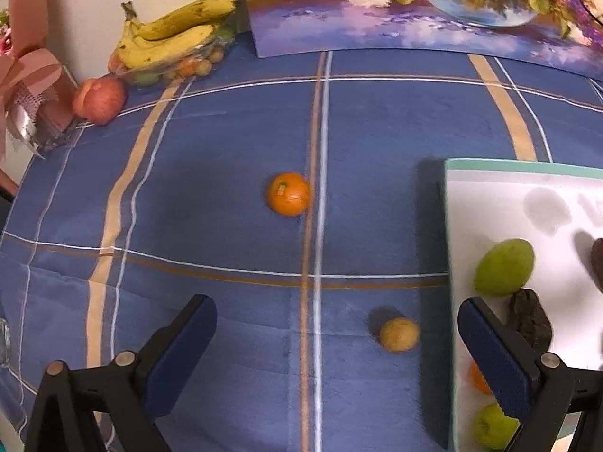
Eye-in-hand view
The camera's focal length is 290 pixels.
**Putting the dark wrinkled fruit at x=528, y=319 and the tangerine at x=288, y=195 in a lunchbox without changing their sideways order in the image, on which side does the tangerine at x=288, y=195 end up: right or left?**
Left.

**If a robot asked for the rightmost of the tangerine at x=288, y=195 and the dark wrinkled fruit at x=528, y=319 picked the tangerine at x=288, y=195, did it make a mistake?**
Yes.

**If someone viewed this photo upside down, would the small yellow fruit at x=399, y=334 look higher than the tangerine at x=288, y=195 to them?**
Yes.

